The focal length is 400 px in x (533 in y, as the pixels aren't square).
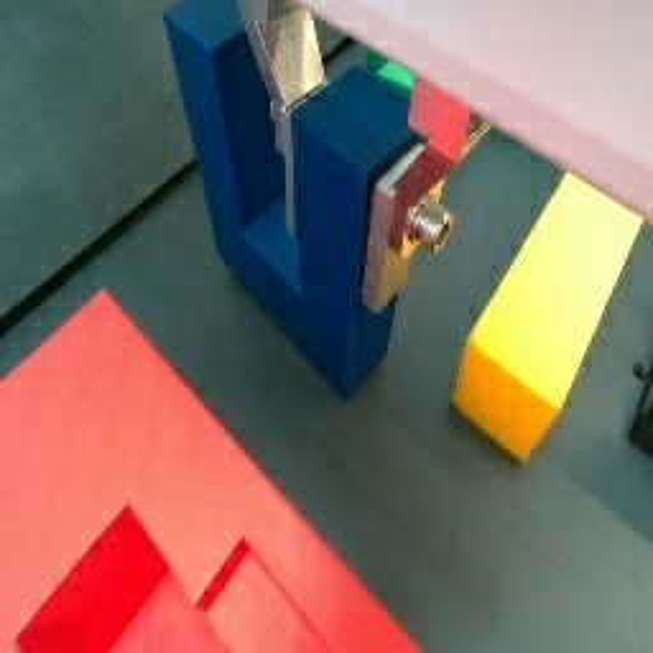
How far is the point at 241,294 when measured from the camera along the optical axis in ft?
0.73

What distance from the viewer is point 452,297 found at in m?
0.21

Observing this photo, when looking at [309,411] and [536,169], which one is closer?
[309,411]

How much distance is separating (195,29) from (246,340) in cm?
10.8

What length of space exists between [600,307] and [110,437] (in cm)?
18.5

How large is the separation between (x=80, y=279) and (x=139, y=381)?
13.5cm

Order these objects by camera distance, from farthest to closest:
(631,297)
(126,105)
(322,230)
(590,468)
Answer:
(126,105) → (631,297) → (590,468) → (322,230)

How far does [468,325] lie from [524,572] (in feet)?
0.29

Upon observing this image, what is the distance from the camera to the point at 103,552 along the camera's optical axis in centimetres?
11.5

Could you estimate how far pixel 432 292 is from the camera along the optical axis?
21.6cm

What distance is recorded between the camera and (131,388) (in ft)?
0.44

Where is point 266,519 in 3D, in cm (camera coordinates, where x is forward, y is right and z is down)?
(11.1, -1.5, 4.0)

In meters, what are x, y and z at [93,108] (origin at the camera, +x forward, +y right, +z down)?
(0.239, -0.137, -0.100)

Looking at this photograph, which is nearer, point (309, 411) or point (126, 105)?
point (309, 411)

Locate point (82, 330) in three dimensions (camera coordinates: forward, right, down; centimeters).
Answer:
(14.6, -8.7, 0.0)

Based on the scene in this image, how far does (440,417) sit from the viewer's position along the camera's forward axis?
0.18m

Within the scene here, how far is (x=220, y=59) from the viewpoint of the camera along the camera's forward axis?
145 mm

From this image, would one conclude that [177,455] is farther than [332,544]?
No

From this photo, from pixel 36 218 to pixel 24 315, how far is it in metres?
0.04

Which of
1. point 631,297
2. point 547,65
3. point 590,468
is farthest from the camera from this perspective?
point 631,297

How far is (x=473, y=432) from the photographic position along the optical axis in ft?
0.58

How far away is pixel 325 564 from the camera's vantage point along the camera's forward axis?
0.10 meters
